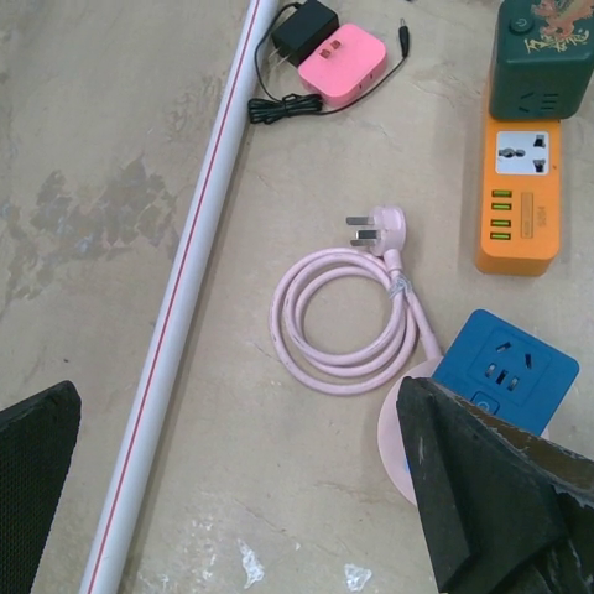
> From the tips of the fingers, how far forward along the approach axis is the orange power strip at pixel column 520, row 222 in mm? Answer in JSON.
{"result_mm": 191}
> I need to know whether the plug at pixel column 305, row 30 is less than 260 mm from the hand's fingertips. Answer in JSON.
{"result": false}
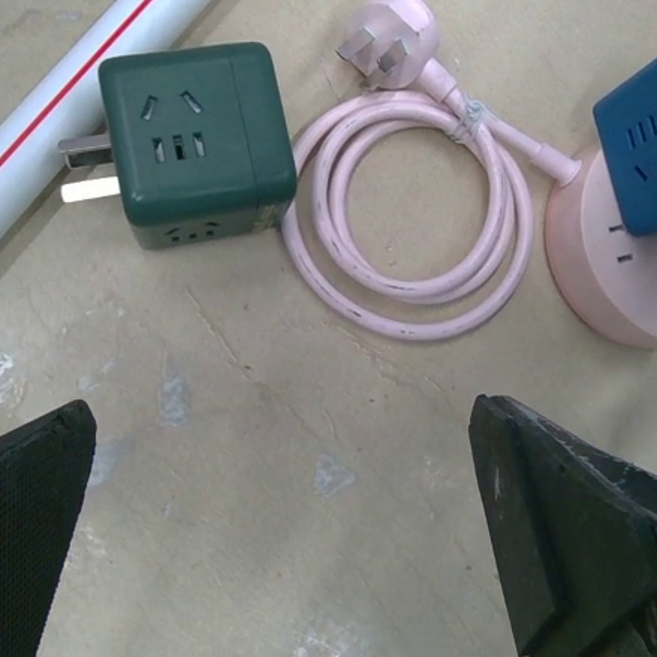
> From the tips of the fingers, how far forward along the approach axis is the round pink socket at pixel column 623, row 274 in mm? Answer in JSON.
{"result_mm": 104}
> I need to know whether the green cube socket at pixel column 196, row 121 is less than 170 mm from the hand's fingertips. Answer in JSON.
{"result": true}
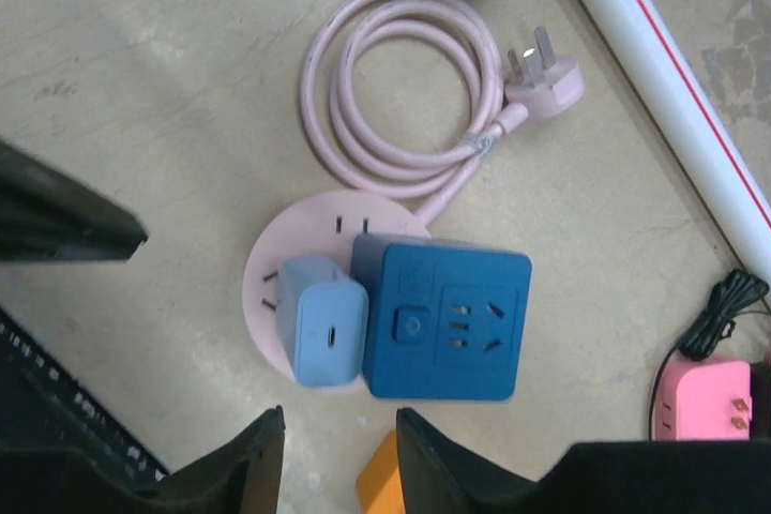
> From the tips of the fingers, how far forward along the approach axis is the matching pink plug at pixel column 697, row 379 in mm? Answer in JSON.
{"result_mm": 65}
> I need to know whether the blue cube socket at pixel column 448, row 286 is less than 30 mm from the hand's fingertips. Answer in JSON.
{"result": false}
